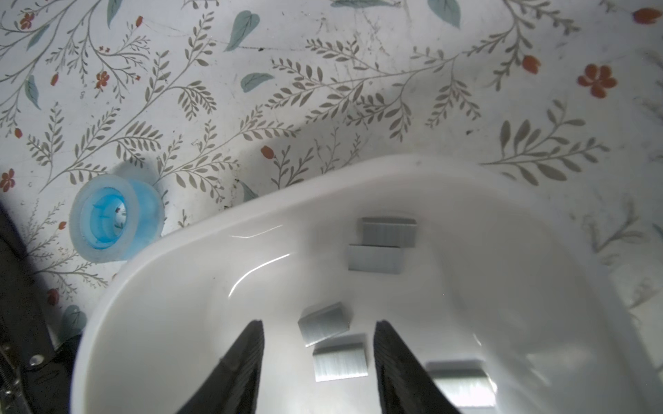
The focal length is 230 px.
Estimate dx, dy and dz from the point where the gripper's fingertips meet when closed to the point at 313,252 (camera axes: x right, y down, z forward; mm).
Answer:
(-2, -24, 37)

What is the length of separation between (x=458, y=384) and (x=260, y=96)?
7.39 inches

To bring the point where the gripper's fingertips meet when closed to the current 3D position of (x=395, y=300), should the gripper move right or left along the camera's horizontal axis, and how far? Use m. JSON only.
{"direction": "right", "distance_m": 0.041}

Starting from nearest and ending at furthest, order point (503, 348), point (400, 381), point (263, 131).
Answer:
1. point (400, 381)
2. point (503, 348)
3. point (263, 131)

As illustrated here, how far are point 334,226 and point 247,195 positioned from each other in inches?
2.34

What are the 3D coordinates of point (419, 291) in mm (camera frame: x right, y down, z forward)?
(52, 44, 120)

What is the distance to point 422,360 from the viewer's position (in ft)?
0.38

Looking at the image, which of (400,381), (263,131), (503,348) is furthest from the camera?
(263,131)

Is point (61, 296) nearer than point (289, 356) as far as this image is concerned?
No

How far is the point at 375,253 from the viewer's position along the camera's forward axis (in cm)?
12.5

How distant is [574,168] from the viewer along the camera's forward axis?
0.386ft

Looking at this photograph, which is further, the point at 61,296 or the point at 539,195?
the point at 61,296

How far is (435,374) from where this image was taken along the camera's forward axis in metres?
0.11

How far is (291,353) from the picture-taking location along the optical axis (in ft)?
0.42

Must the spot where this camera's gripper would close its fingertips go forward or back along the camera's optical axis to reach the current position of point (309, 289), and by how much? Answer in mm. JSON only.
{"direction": "forward", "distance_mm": 35}

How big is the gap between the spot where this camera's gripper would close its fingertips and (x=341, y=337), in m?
0.04

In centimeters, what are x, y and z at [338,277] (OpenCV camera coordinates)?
(1.0, 3.9, 12.8)

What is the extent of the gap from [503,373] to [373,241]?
0.08 meters

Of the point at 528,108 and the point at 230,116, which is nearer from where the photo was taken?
the point at 528,108

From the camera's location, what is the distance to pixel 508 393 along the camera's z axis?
109 millimetres

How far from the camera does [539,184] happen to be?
12.0 centimetres

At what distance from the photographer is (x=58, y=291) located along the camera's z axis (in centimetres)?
16.4

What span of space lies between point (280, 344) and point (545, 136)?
17.6 centimetres

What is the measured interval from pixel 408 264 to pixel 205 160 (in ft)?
0.46

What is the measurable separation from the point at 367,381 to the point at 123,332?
11.2 centimetres

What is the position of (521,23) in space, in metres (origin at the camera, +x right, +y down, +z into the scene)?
(0.114, -0.093, 0.130)

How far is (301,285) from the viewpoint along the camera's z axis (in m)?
0.13
